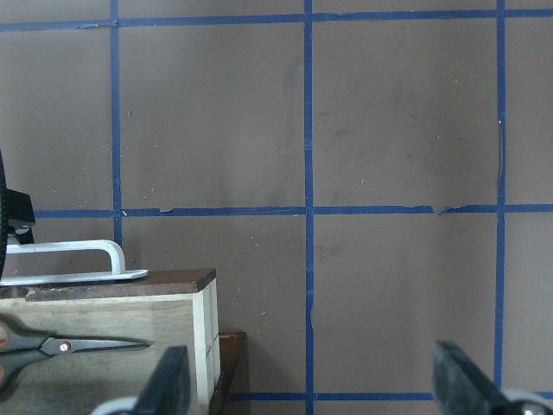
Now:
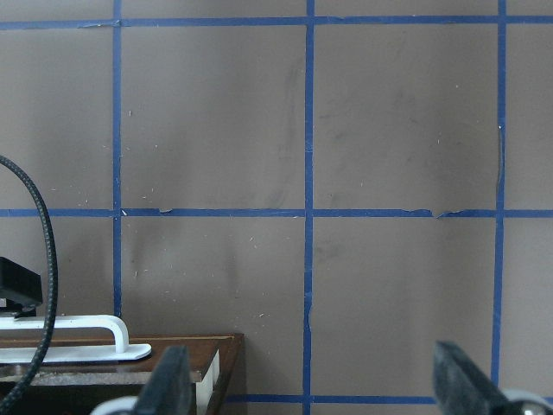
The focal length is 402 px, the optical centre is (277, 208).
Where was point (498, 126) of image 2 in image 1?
[498, 121]
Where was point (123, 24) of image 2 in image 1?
[121, 24]
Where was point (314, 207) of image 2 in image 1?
[315, 204]
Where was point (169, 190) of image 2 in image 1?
[169, 190]
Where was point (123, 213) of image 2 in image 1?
[124, 213]
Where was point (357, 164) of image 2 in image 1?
[357, 161]
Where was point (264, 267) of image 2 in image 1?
[266, 266]
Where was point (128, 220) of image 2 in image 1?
[128, 221]
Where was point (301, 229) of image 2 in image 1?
[301, 227]
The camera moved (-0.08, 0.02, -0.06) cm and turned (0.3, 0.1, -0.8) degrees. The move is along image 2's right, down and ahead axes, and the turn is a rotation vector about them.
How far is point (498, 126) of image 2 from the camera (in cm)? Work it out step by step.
Match in image 1: (498, 121)
Lens distortion: small
Without the rotation = (498, 121) rotated by (-0.3, -0.1, 0.8) degrees = (498, 126)
Parallax in x = 498 − 498 = 0 px, too small to triangulate
Estimated depth ≈ 49.6 cm
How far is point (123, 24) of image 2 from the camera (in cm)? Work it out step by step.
Match in image 1: (121, 24)
Lens distortion: small
Without the rotation = (121, 24) rotated by (-0.3, -0.1, 0.8) degrees = (123, 24)
Parallax in x = 123 − 123 = 0 px, too small to triangulate
Estimated depth ≈ 50.3 cm
